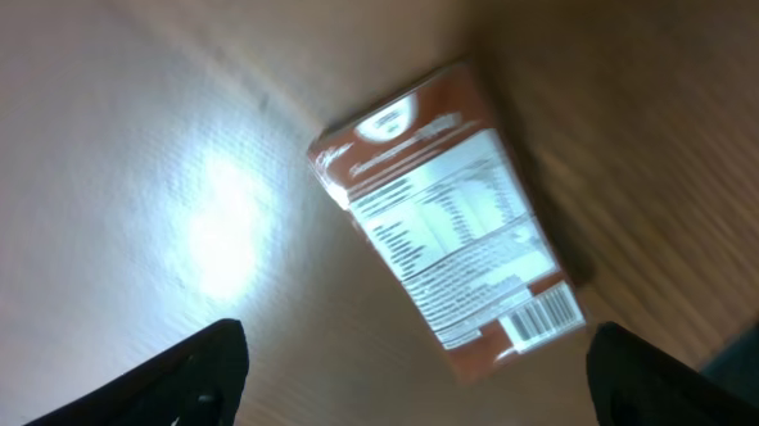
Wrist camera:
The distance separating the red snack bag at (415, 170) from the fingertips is 9 cm.
